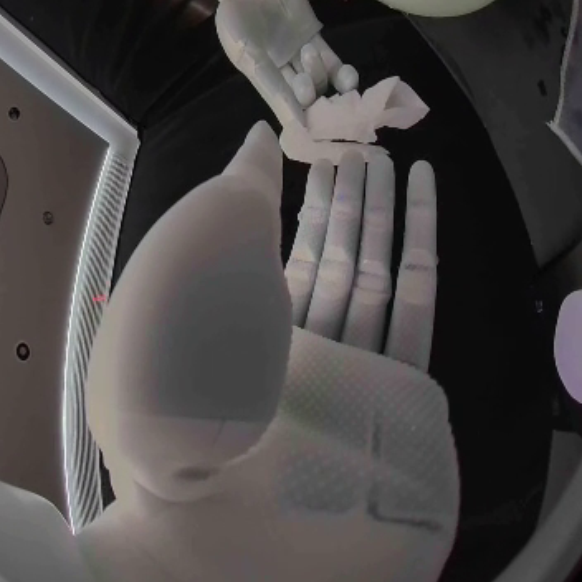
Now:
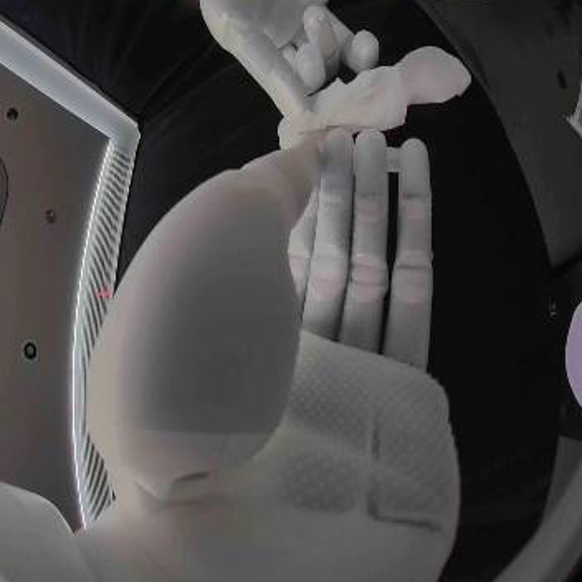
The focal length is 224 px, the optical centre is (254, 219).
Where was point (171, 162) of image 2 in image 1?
[169, 171]
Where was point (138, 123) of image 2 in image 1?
[137, 130]
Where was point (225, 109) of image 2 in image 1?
[224, 121]
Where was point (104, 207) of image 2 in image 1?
[102, 212]
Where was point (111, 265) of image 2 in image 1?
[106, 272]
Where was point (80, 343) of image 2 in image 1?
[73, 347]
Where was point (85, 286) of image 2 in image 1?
[80, 290]
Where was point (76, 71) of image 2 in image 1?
[79, 76]
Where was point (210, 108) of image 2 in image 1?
[209, 119]
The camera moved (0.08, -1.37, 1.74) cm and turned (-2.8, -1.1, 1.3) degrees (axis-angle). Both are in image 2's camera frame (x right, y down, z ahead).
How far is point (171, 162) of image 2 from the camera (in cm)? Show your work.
In image 1: (169, 171)
Lens distortion: too large to triangulate
Depth by eye ~ 113.8 cm
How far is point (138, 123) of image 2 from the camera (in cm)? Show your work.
In image 1: (137, 130)
Lens distortion: too large to triangulate
Depth by eye ~ 150.1 cm
